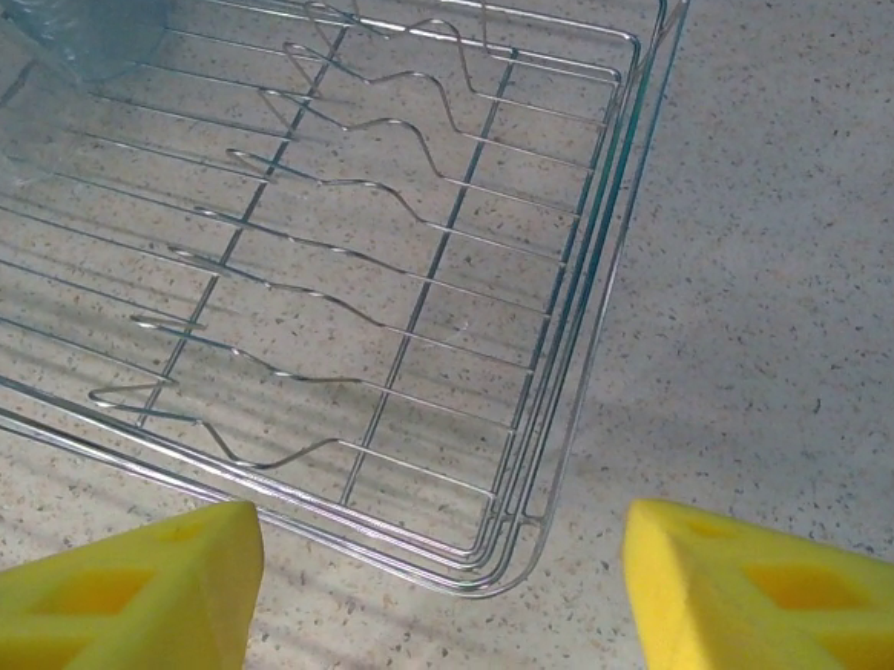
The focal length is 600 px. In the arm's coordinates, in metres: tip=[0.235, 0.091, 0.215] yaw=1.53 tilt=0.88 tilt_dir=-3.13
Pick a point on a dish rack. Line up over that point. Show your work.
Dish rack: pixel (292, 267)
Where the gripper would land: (467, 559)
Error right in the picture ≈ -0.095 m
Error up in the picture ≈ 0.156 m
Picture right, in the arm's axes = (cos(yaw), sin(yaw)) = (cos(1.53), sin(1.53)) = (0.041, 0.999)
Picture up, in the arm's axes = (-sin(yaw), cos(yaw)) = (-0.999, 0.041)
Move = error right · picture right + error up · picture up = -0.095 · (0.041, 0.999) + 0.156 · (-0.999, 0.041) = (-0.160, -0.089) m
New position = tip + move = (0.235, 0.091) + (-0.160, -0.089) = (0.075, 0.002) m
Length of the move = √((-0.160)² + (-0.089)²) = 0.183 m
Lined up already (within 0.02 m)? 0.183 ≥ 0.02, so no
